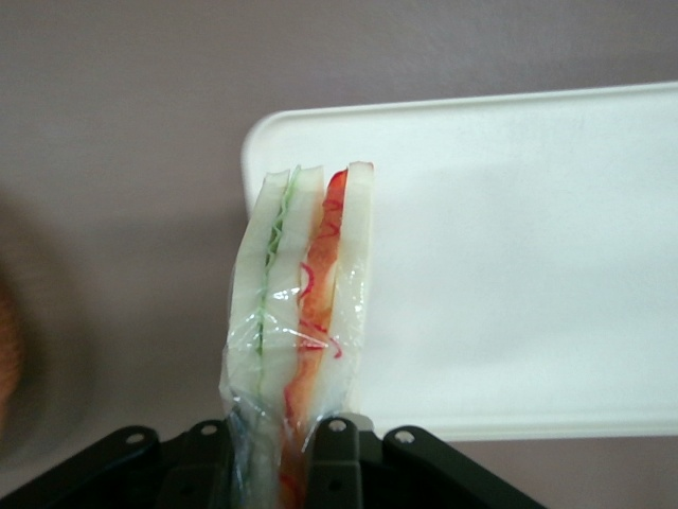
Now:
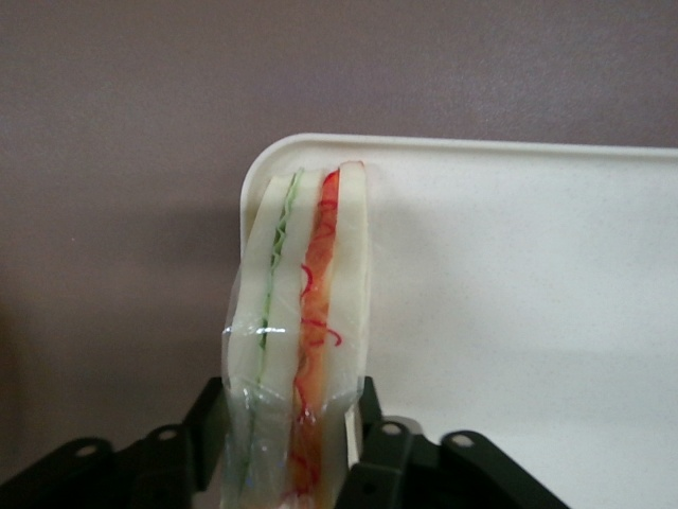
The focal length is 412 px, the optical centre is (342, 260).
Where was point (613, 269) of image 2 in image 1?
[497, 182]
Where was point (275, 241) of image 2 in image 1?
moved
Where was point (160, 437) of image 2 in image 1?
on the gripper
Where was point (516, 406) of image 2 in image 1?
[449, 285]
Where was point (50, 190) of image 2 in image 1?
[96, 179]
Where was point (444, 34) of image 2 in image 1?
[367, 37]
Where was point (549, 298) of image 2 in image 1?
[460, 207]
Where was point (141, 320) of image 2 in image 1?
[177, 268]
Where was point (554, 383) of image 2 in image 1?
[472, 265]
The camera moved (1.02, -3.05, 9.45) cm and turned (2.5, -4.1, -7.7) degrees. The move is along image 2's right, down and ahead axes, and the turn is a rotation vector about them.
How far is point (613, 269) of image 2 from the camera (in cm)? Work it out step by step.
Same point in image 1: (497, 182)
Lens distortion: small
With the camera's turn undone = (497, 182) rotated by (-2.5, 4.1, 7.7) degrees = (539, 222)
Disparity in x = 539 - 613 = -74 px
Pixels from centre = 539 - 342 = 197 px
Depth = (focal length * move right - pixels from centre * move ahead) / disparity = (412 * 1.02 - 197 * 9.45) / (-74) = (420.24 - 1861.65) / (-74) = -1441.41 / (-74) = 19.5 cm
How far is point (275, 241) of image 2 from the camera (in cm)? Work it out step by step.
Same point in image 1: it moved, so can't triangulate
Depth ≈ 15.5 cm
